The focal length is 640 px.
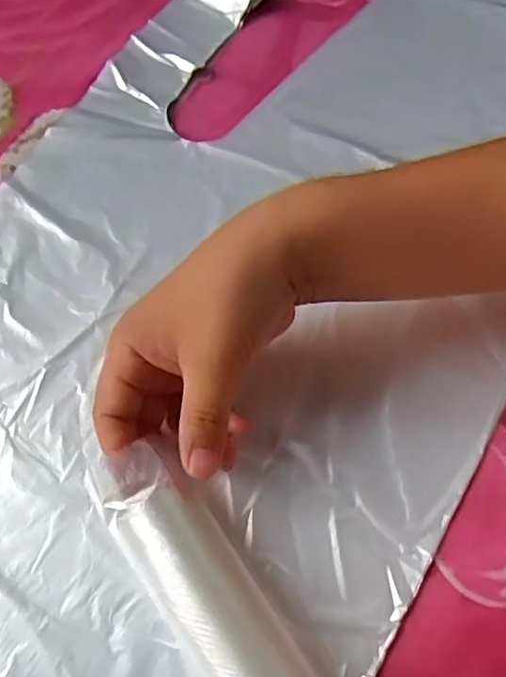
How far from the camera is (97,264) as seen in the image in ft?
1.161

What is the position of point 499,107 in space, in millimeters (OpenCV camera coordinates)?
(153, -141, 411)

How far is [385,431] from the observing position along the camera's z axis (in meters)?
0.317

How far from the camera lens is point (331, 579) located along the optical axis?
0.930ft

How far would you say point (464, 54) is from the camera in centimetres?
42.7

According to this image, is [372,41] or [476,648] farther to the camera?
[372,41]

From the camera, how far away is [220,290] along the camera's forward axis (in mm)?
258

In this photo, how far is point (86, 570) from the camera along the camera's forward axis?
0.931ft

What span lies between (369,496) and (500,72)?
289mm

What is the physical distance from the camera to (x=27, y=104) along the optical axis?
1.328 ft

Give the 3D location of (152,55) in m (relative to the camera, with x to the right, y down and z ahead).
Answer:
(-0.064, -0.177, 0.417)

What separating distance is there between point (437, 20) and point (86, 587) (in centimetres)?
40.6

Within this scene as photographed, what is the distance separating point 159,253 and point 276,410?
0.112 meters

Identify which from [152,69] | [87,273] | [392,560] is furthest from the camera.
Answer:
[152,69]

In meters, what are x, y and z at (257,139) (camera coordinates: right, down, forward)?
(0.003, -0.116, 0.388)

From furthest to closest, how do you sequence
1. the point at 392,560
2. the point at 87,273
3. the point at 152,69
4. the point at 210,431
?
the point at 152,69 > the point at 87,273 > the point at 392,560 > the point at 210,431

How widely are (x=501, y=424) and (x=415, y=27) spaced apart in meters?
0.268

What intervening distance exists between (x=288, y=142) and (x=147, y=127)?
0.085 meters

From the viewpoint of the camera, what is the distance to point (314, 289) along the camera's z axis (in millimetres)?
288

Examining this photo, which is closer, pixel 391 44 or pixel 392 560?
pixel 392 560

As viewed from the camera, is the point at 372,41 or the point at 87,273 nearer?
the point at 87,273

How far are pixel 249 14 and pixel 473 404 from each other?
0.942 ft

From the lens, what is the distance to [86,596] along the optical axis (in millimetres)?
279
